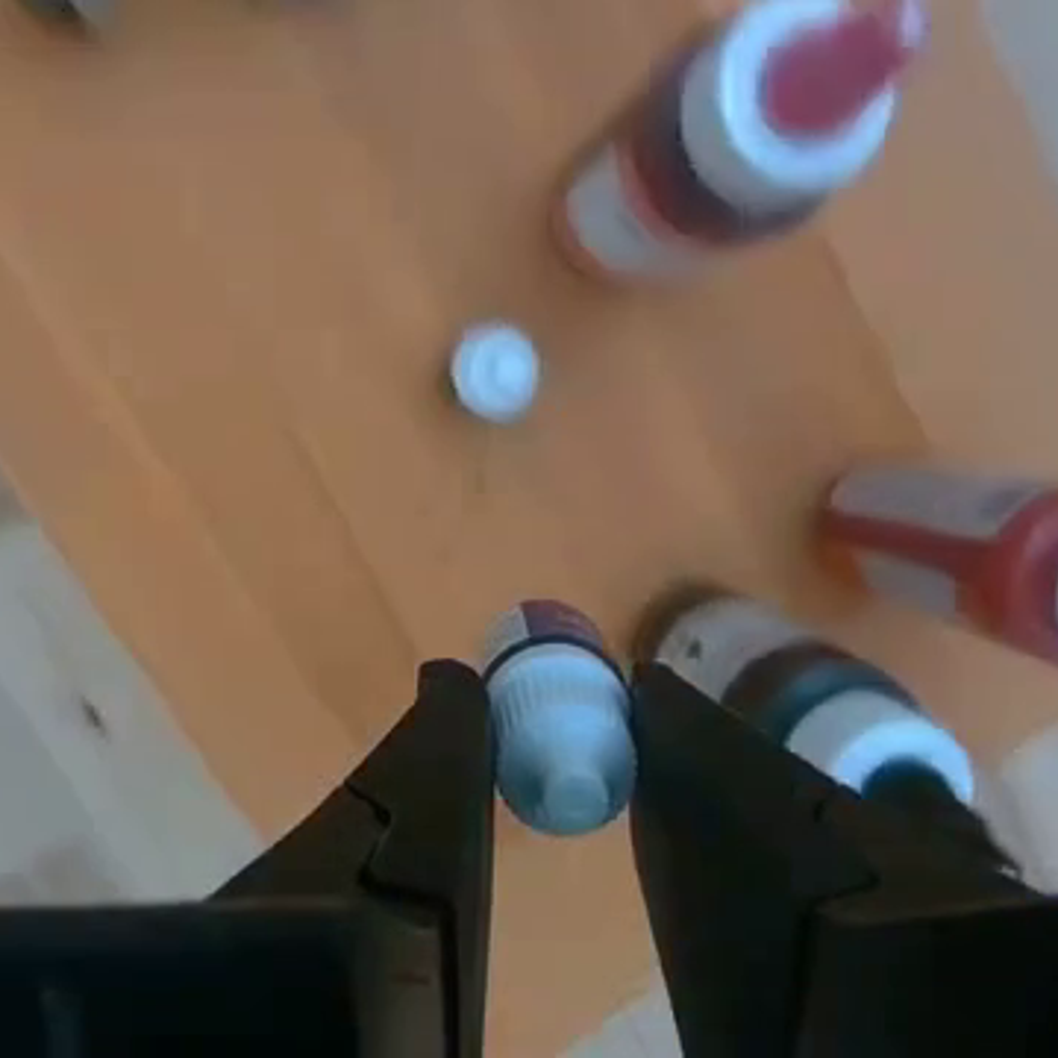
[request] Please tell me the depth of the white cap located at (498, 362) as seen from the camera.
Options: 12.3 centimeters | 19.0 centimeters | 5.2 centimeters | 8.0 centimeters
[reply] 19.0 centimeters
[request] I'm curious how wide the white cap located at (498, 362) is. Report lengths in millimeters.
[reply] 18 millimeters
